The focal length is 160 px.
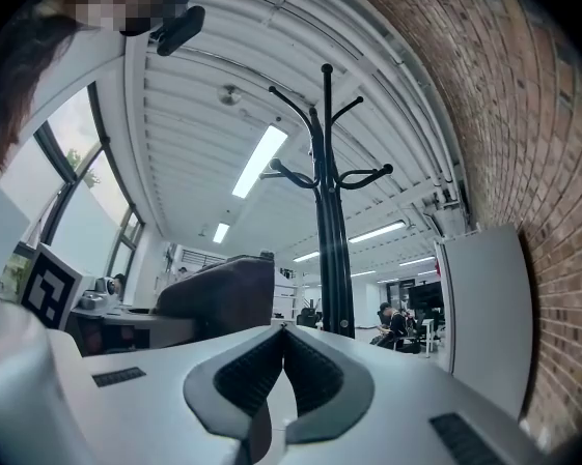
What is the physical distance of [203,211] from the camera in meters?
3.219

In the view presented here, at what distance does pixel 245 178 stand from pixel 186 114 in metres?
1.086

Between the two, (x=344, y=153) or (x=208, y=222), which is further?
(x=208, y=222)

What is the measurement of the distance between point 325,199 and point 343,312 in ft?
0.674

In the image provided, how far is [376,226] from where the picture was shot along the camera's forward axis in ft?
10.800

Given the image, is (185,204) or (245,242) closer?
(185,204)

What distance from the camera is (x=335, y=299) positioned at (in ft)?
0.755

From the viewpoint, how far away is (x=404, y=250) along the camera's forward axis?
3988mm

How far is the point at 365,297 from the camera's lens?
3.899 metres

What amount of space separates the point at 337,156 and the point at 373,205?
1440mm

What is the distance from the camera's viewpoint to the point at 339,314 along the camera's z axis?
0.221 meters

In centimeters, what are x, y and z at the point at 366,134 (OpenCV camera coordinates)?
(92.3, -120.9, 165.7)

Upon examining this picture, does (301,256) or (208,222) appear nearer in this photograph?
(208,222)

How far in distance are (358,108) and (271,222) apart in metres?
2.706

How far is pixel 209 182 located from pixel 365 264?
4.666m

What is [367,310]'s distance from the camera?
367.8 centimetres

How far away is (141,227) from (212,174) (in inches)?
107.22

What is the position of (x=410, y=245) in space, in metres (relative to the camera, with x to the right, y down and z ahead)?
(3.333, 0.337, 3.785)

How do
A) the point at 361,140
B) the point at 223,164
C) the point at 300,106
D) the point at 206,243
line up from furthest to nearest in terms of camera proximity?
the point at 206,243 → the point at 223,164 → the point at 361,140 → the point at 300,106

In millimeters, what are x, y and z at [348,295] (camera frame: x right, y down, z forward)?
(92, 101, 233)

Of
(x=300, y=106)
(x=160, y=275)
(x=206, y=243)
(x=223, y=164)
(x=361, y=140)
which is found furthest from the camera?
(x=206, y=243)

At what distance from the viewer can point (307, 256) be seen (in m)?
4.386

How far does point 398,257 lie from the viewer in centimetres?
424.5
